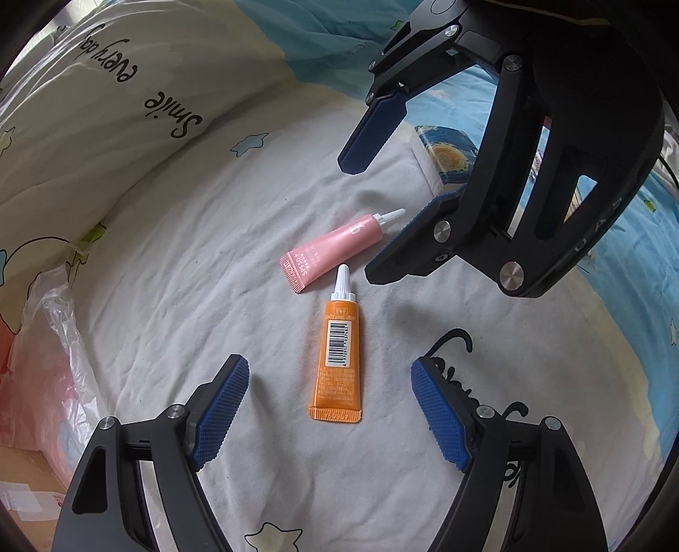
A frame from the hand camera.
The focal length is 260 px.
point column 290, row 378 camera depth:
0.121m
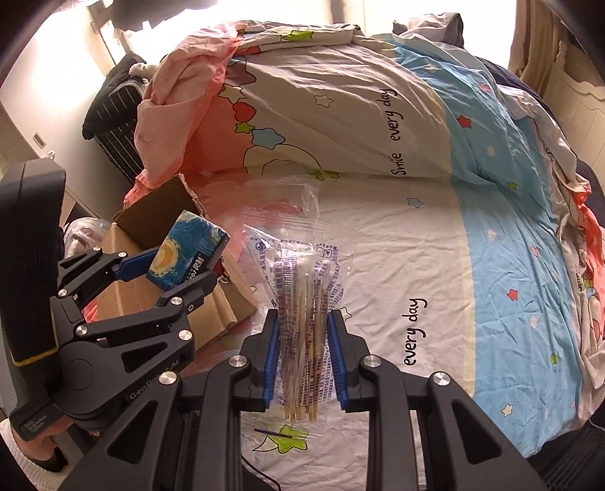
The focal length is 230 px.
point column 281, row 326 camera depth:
0.111m
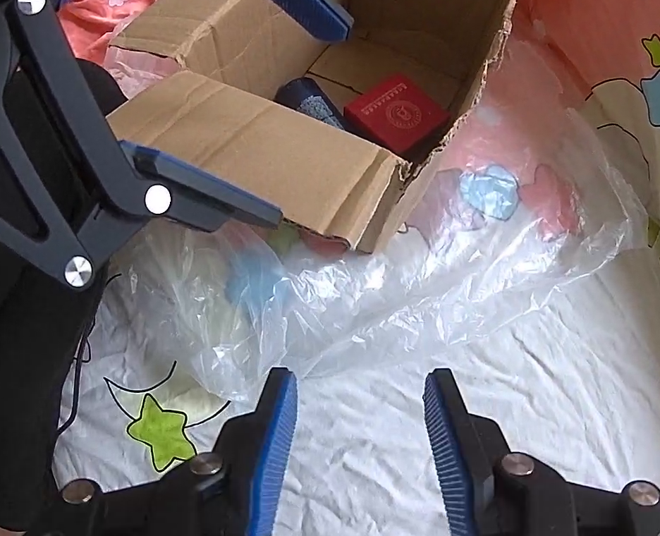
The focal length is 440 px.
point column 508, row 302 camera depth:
0.333m
